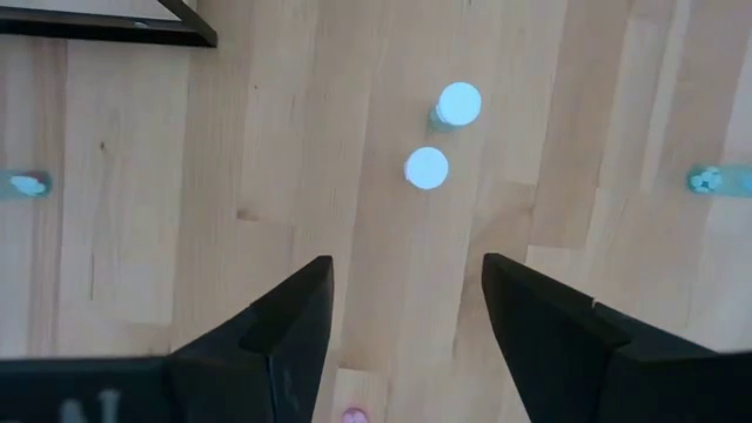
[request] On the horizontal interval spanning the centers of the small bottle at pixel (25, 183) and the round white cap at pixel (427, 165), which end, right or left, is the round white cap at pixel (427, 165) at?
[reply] right
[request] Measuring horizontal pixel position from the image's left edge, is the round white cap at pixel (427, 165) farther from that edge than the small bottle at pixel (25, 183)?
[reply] yes
